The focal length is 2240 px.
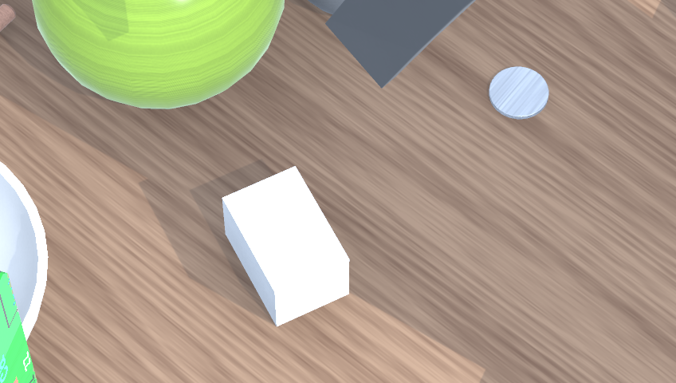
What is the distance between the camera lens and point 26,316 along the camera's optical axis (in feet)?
2.238

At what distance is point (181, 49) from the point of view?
70.6 centimetres

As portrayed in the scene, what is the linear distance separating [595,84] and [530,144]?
3.3 cm

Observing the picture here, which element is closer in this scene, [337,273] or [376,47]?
[376,47]

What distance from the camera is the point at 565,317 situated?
0.720 meters

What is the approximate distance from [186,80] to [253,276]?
6.6 cm

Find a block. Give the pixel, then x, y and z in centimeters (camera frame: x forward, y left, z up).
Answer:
(286,246), at (70.6, 1.6, -1.7)

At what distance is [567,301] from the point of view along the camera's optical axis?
72.3 cm

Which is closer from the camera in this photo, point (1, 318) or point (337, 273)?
point (1, 318)

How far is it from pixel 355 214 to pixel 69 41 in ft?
0.361

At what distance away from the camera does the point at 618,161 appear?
0.750m

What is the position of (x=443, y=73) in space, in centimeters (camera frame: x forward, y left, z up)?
(76.8, -3.6, 4.1)

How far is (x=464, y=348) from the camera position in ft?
2.345

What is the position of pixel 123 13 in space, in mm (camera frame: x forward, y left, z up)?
(701, 67, 56)

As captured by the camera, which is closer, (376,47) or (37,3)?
(376,47)

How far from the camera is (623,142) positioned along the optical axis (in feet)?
2.472

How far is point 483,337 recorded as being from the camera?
717 mm

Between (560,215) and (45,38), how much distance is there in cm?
17.9
